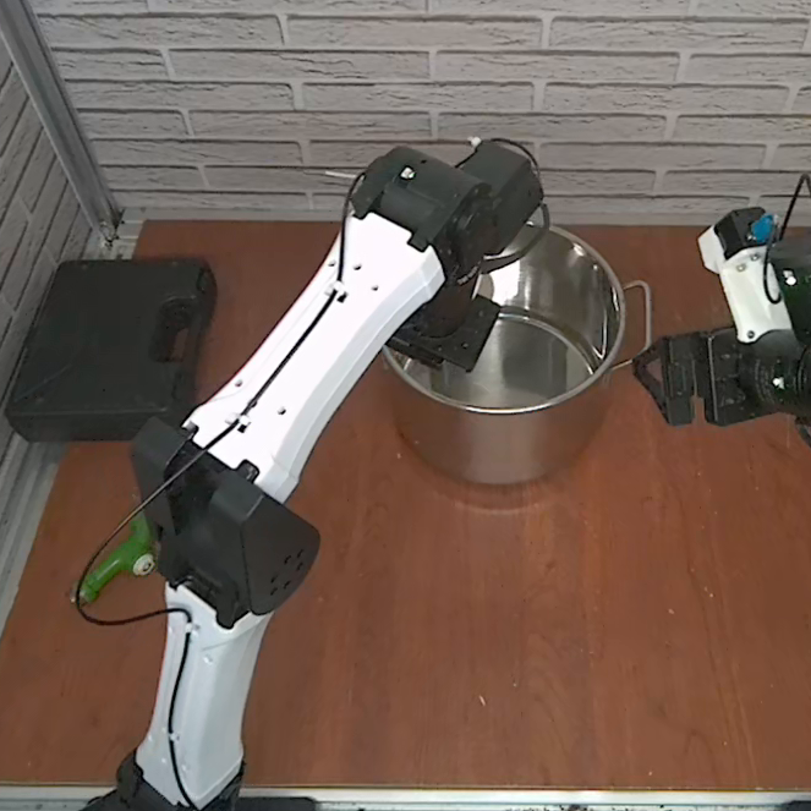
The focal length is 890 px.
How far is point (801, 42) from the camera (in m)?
1.06
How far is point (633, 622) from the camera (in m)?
0.89
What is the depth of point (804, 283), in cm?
51.8
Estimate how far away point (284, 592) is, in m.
0.56
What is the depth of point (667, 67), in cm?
108.7
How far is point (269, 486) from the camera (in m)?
0.50
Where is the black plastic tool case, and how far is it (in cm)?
(113, 355), 101.2 cm
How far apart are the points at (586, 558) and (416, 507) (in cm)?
18.9
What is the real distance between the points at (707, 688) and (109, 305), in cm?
78.5
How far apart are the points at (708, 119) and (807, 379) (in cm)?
65.8
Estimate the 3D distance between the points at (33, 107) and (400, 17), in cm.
46.3
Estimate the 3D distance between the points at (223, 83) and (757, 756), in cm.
94.2
